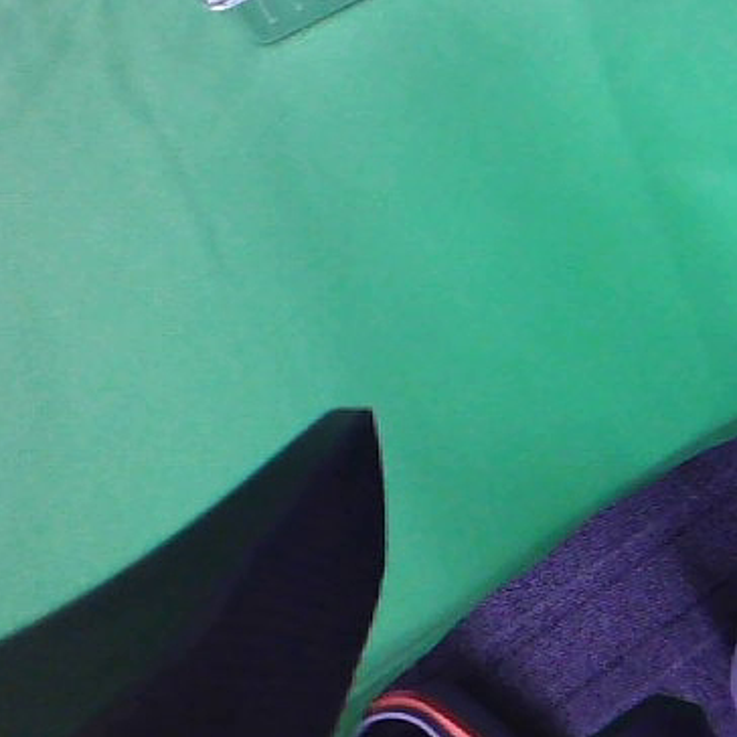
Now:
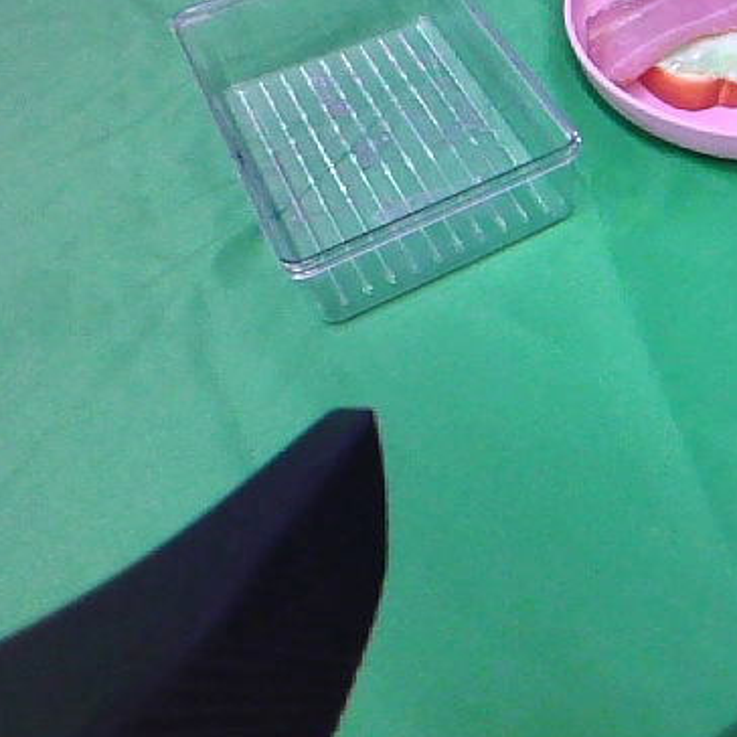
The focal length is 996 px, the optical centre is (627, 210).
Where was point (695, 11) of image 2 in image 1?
out of view
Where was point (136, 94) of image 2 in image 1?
out of view
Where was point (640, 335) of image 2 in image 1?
[601, 63]
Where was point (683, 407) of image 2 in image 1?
[645, 144]
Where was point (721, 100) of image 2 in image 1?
out of view
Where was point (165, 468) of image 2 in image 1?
[106, 203]
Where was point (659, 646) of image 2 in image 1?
[619, 377]
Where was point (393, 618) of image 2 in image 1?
[363, 353]
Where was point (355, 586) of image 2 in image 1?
on the gripper
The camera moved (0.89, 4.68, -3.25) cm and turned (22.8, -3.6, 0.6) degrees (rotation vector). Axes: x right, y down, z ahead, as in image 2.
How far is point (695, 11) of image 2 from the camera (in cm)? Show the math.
Same point in image 1: out of view, so can't triangulate
Estimated depth ≈ 50.9 cm
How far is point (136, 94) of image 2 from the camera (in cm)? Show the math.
Same point in image 1: out of view, so can't triangulate
Estimated depth ≈ 52.7 cm
